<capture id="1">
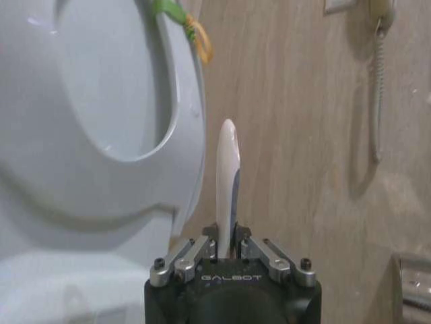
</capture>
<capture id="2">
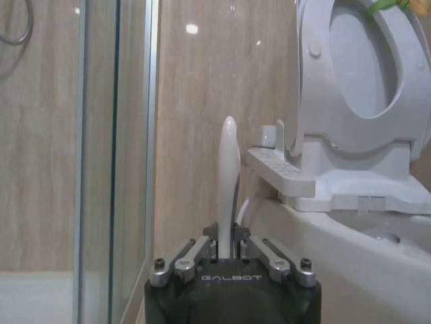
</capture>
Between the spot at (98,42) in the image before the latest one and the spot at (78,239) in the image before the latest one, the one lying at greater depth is the spot at (98,42) in the image before the latest one.
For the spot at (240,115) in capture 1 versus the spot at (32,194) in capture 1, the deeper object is the spot at (240,115) in capture 1.
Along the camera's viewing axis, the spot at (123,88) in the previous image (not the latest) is 41.1 centimeters out.
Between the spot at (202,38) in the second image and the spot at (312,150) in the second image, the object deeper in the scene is the spot at (202,38) in the second image.
